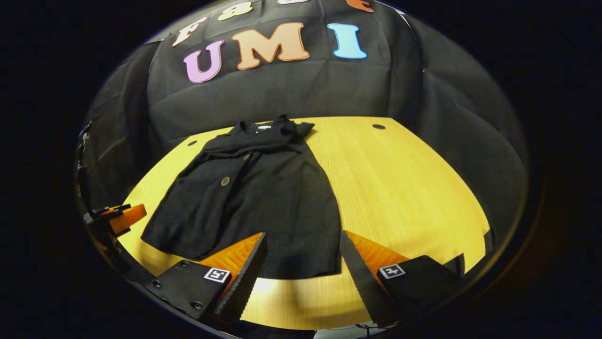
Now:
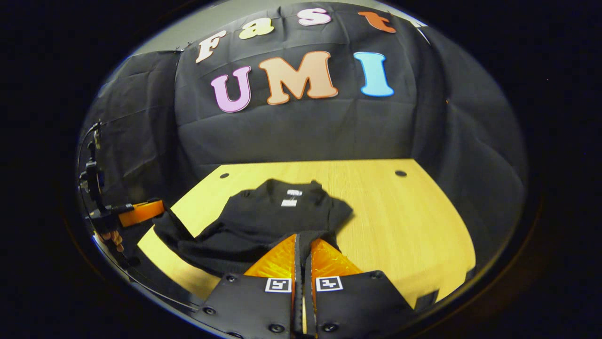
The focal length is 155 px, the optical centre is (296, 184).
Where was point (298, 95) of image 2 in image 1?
[269, 59]
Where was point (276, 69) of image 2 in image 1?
[248, 39]
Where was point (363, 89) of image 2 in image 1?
[335, 52]
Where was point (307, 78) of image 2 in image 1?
[278, 44]
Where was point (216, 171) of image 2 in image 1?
[184, 142]
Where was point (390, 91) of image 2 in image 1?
[363, 55]
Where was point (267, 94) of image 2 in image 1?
[238, 61]
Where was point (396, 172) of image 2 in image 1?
[373, 125]
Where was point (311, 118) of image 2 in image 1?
[281, 79]
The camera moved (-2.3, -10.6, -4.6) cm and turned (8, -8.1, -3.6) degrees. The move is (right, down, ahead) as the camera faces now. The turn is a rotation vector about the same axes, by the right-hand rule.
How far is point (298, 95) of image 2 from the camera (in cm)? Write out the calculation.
In image 1: (269, 59)
Lens distortion: too large to triangulate
Depth ≈ 60.7 cm
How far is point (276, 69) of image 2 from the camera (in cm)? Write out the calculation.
In image 1: (248, 39)
Lens distortion: too large to triangulate
Depth ≈ 54.3 cm
